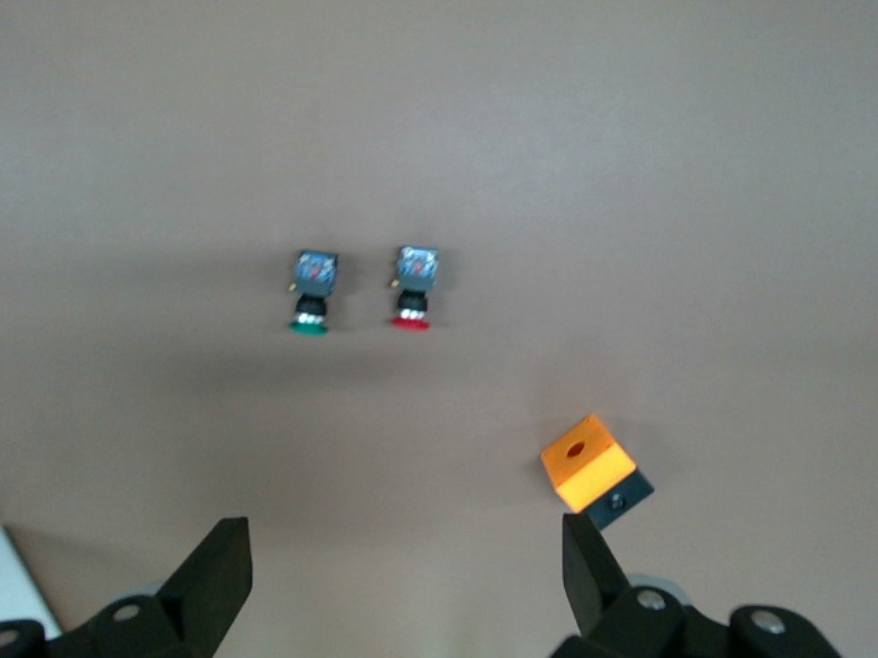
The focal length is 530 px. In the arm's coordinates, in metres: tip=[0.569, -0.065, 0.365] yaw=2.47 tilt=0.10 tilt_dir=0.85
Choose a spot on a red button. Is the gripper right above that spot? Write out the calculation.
Red button: at (412, 289)
Going straight down, the gripper lands at: (429, 309)
Offset right in the image ~ -0.016 m
Offset up in the image ~ 0.023 m
Image right, in the arm's axes = (cos(yaw), sin(yaw)) = (cos(2.47), sin(2.47)) = (-0.783, 0.622)
Image up, in the arm's axes = (-sin(yaw), cos(yaw)) = (-0.622, -0.783)
Move = offset right * image right + offset up * image up = -0.016 * (-0.783, 0.622) + 0.023 * (-0.622, -0.783) = (-0.002, -0.028) m
New position = tip + move = (0.569, -0.065) + (-0.002, -0.028) = (0.567, -0.093) m
Distance to move = sqrt((-0.002)**2 + (-0.028)**2) = 0.028 m
Lined up (within 0.02 m)? 0.028 >= 0.02, so no
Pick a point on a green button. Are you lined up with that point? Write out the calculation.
Green button: at (312, 292)
Going straight down, the gripper lands at: (429, 309)
Offset right in the image ~ -0.109 m
Offset up in the image ~ 0.023 m
Image right, in the arm's axes = (cos(yaw), sin(yaw)) = (cos(2.47), sin(2.47)) = (-0.783, 0.622)
Image up, in the arm's axes = (-sin(yaw), cos(yaw)) = (-0.622, -0.783)
Move = offset right * image right + offset up * image up = -0.109 * (-0.783, 0.622) + 0.023 * (-0.622, -0.783) = (0.071, -0.086) m
New position = tip + move = (0.569, -0.065) + (0.071, -0.086) = (0.640, -0.151) m
Distance to move = sqrt(0.071**2 + (-0.086)**2) = 0.112 m
Lined up (within 0.02 m)? 0.112 >= 0.02, so no
